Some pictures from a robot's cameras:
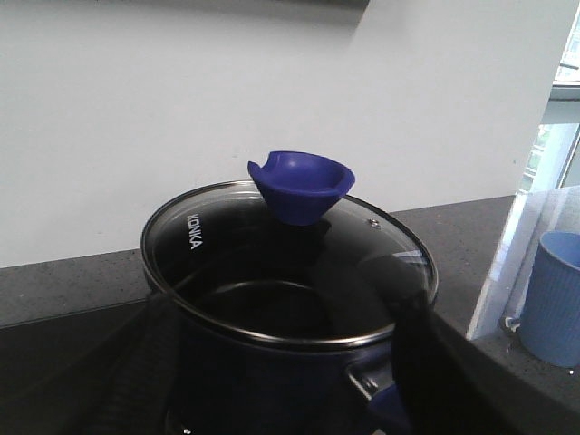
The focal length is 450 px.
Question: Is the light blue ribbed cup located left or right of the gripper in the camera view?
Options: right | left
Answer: right

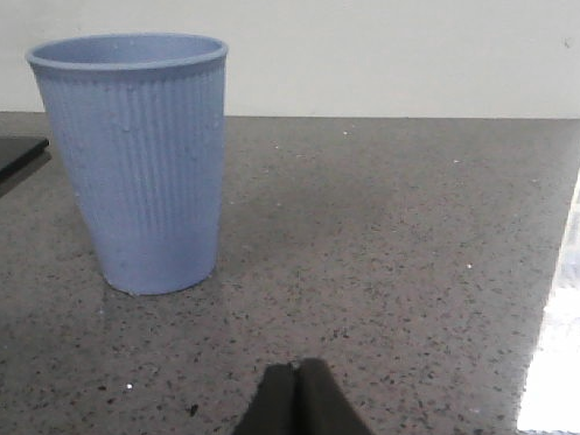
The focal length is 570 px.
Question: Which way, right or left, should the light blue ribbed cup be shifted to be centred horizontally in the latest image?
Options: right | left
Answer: right

